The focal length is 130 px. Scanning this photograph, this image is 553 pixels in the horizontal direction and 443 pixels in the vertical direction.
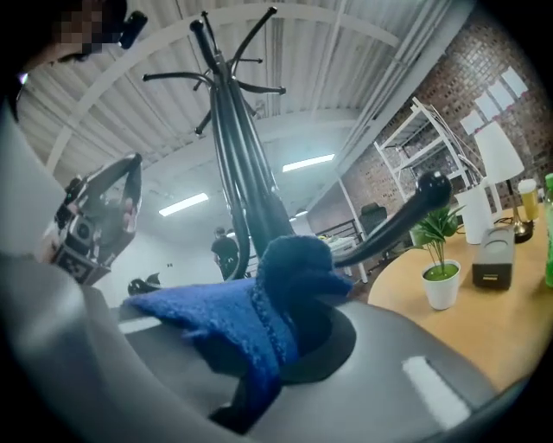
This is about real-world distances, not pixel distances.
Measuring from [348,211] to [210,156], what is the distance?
13.859 feet

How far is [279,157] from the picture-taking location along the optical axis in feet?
10.219

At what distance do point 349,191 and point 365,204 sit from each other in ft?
2.311

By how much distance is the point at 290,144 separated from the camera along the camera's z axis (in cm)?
274.0

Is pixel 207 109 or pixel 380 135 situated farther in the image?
pixel 380 135

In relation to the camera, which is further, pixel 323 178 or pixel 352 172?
pixel 323 178

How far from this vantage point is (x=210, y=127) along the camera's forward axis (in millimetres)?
1678

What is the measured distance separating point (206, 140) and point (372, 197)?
12.643 ft

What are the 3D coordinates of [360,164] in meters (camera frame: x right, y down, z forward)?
(2.121, -1.391, 2.943)

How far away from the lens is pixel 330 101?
5.923 ft

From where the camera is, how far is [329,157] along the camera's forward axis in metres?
2.619

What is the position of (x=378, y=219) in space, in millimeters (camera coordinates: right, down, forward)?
(1783, 21, 2008)

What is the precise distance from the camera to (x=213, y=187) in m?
3.414

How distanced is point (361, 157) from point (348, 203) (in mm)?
1583

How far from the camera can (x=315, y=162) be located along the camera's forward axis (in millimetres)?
2685

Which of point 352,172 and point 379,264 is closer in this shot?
point 379,264

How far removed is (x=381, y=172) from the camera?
7.882ft

